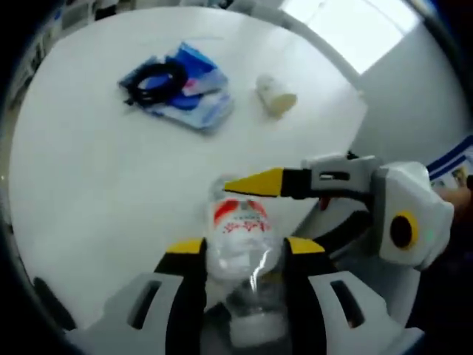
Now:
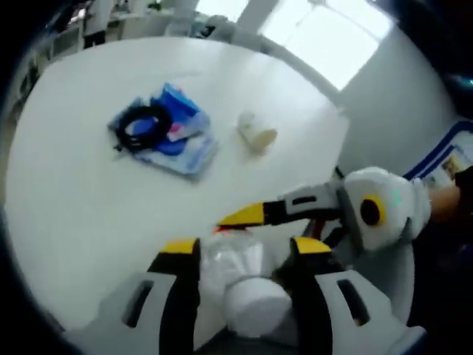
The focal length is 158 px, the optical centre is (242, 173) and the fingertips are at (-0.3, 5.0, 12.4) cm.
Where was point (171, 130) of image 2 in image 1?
[186, 85]
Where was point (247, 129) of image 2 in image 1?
[265, 91]
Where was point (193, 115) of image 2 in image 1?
[210, 70]
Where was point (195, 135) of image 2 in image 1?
[211, 92]
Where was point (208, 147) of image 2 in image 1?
[225, 103]
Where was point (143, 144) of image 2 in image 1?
[156, 99]
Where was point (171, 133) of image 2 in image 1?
[185, 88]
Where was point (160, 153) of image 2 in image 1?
[174, 107]
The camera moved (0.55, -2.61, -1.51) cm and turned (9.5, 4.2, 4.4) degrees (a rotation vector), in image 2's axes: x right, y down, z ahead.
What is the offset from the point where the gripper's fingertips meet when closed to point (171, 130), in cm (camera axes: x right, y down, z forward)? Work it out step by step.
Same point in image 1: (186, 85)
Lens distortion: too large to triangulate
Depth ≈ 25.7 cm
Right of the camera ≈ -13.0 cm
Down from the camera ≈ -7.8 cm
Offset = (right, down, depth) − fingertips = (-13.0, -7.8, 25.7) − (-0.3, 5.0, 12.4) = (-12.7, -12.8, 13.3) cm
Between the fingers? no
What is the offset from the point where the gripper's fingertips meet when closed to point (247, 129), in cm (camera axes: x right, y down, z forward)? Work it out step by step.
Same point in image 1: (265, 91)
Lens distortion: small
Corrected for the turn = (265, 91) rotated by (-9.5, -4.2, -4.4) degrees = (247, 121)
Shift in y = 121 − 129 = -8 px, too small to triangulate
Depth ≈ 33.8 cm
Right of the camera ≈ 1.0 cm
Down from the camera ≈ -9.7 cm
Offset = (right, down, depth) − fingertips = (1.0, -9.7, 33.8) − (-0.3, 5.0, 12.4) = (1.3, -14.7, 21.4) cm
Between the fingers? no
